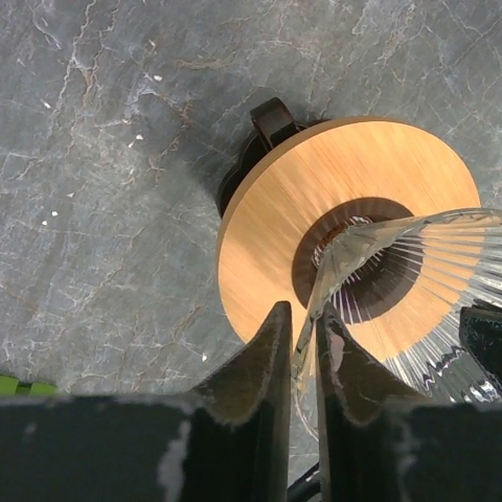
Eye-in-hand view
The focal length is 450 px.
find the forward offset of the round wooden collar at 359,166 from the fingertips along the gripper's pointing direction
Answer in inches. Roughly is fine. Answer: 2
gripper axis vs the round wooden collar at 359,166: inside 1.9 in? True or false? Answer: true
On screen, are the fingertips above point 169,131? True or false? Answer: false
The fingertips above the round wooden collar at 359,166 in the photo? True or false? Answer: false
